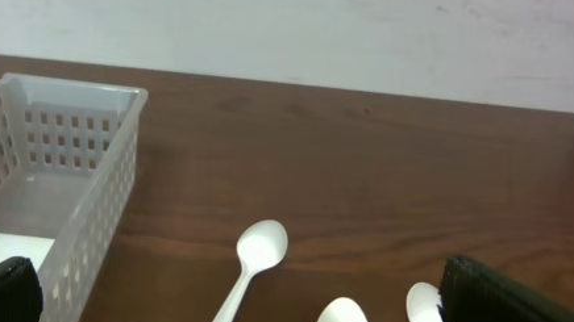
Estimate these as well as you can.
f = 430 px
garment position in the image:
garment not found
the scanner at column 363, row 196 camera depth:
not in this picture
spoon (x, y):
column 241, row 287
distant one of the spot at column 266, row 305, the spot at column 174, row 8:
the spot at column 174, row 8
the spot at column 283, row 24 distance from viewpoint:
574mm
